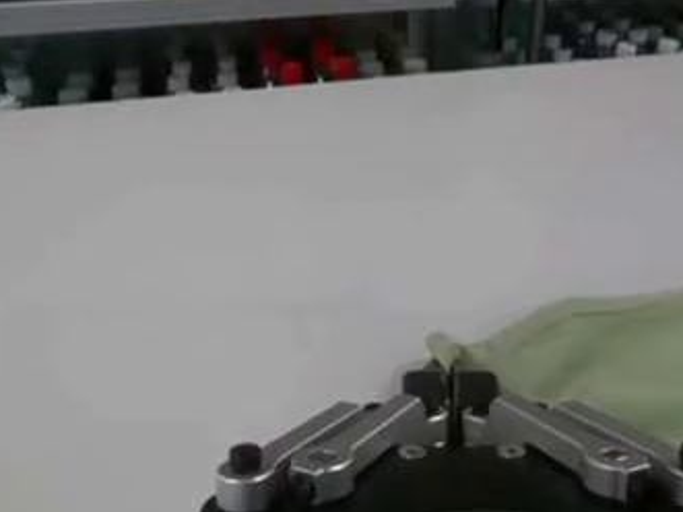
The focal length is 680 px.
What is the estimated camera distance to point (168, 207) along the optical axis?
0.329m

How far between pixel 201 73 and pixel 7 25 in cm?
27.5

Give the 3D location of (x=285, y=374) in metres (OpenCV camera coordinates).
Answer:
(-0.019, 0.041, 0.242)

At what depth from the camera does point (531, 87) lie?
438 mm

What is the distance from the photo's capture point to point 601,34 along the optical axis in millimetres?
1098

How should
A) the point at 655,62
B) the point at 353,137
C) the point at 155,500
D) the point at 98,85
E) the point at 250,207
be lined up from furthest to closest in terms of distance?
1. the point at 98,85
2. the point at 655,62
3. the point at 353,137
4. the point at 250,207
5. the point at 155,500

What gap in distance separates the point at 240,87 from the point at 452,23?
0.329 m

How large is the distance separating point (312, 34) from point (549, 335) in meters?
0.911

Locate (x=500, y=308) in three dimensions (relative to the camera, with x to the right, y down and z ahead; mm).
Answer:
(63, 21, 266)

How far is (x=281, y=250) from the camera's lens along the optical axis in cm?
30.0

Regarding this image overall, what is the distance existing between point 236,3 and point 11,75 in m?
0.352

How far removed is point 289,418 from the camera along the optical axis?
0.745 ft

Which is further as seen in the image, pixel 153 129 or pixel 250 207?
pixel 153 129

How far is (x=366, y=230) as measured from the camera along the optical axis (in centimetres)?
31.1

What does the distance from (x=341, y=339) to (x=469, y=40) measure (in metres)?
0.813

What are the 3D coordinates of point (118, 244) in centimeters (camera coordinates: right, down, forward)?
(-9.6, -0.5, 30.7)

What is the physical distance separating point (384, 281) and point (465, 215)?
0.063 metres

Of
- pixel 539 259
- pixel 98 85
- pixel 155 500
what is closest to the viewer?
pixel 155 500

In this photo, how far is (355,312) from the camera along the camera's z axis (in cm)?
26.6

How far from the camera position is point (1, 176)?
35.6 cm

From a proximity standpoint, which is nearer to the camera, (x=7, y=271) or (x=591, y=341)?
(x=591, y=341)

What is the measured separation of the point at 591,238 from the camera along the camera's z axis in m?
0.301

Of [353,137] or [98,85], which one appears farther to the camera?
[98,85]
